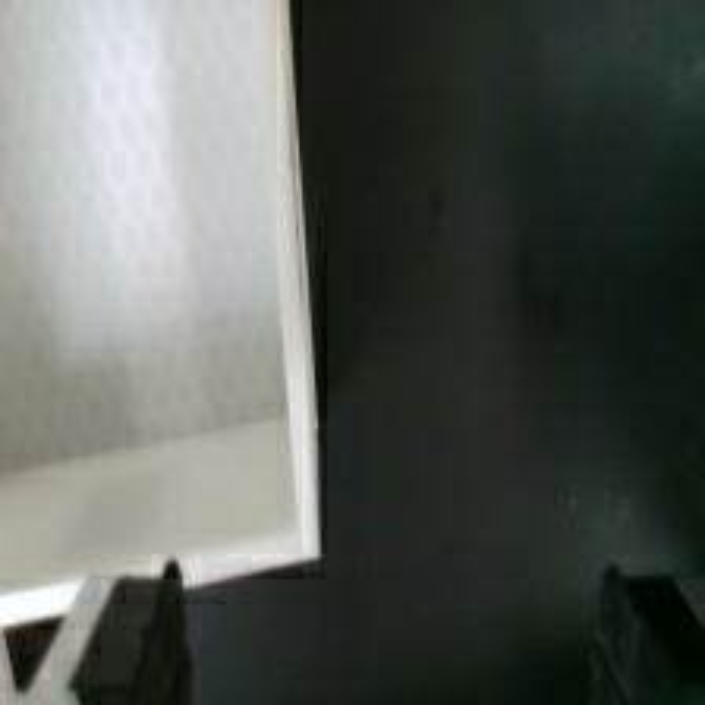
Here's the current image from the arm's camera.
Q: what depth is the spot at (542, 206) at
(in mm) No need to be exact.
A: It's roughly 154 mm from the lens.
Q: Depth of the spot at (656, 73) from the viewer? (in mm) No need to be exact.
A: About 149 mm from the camera.
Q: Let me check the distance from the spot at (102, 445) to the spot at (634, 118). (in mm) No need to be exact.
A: Looks like 172 mm.
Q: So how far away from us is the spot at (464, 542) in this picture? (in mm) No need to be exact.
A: About 174 mm from the camera.
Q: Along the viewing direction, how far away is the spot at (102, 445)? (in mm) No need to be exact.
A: About 154 mm from the camera.
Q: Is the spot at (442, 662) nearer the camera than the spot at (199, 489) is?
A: no
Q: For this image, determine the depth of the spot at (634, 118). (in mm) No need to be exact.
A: Looks like 151 mm.
